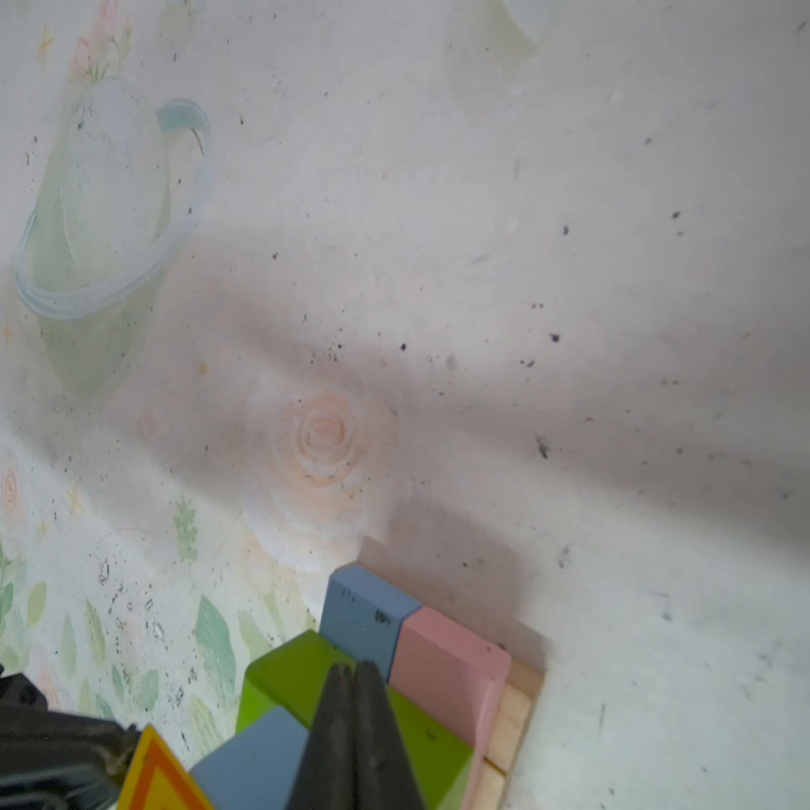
**Setting something down next to the pink brick near (x=447, y=667) but not between the green brick near (x=285, y=676) and the pink brick near (x=447, y=667), which side of the pink brick near (x=447, y=667) should it go, left or right?**
right

**Taking error as where the robot ended minus where it should be, in image x increasing rightward: if it should be at the pink brick near (x=447, y=667) but ended at the green brick near (x=285, y=676), is the error negative or positive?**
negative

